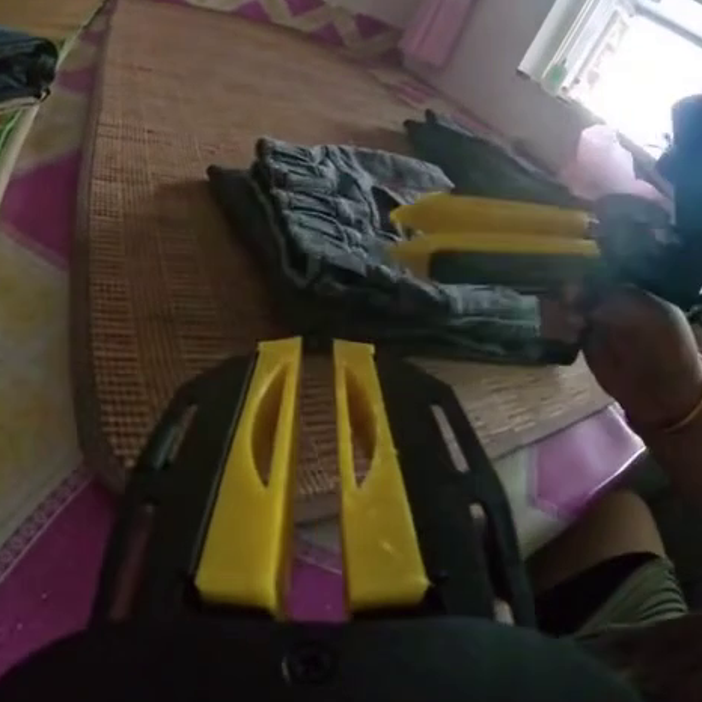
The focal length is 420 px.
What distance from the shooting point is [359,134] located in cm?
73.7

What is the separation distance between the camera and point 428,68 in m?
1.760

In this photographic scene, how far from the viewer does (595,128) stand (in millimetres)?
992

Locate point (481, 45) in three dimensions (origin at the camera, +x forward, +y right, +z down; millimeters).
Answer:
(1556, 599, -1334)

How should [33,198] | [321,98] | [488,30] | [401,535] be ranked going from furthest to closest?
[488,30] → [321,98] → [33,198] → [401,535]

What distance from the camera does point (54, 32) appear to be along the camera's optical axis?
1.880ft

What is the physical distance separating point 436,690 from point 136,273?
1.016ft

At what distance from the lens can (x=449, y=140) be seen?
730mm

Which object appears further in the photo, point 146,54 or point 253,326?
point 146,54

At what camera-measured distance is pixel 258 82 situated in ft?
2.475

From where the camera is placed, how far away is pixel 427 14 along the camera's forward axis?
5.075 feet

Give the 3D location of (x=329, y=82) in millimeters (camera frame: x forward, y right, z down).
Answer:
(997, -49, -709)

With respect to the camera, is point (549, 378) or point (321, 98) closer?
point (549, 378)

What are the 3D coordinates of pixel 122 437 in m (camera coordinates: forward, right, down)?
(0.203, -0.120, 0.047)

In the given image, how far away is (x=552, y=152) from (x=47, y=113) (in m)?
1.638

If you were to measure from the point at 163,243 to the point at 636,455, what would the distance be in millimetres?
548

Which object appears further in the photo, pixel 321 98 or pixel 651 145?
pixel 651 145

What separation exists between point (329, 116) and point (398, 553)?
84.0cm

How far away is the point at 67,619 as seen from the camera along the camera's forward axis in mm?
145

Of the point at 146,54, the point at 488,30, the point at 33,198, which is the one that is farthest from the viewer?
the point at 488,30

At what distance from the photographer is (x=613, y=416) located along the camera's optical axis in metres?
0.465

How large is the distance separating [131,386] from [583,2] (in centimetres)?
205.0
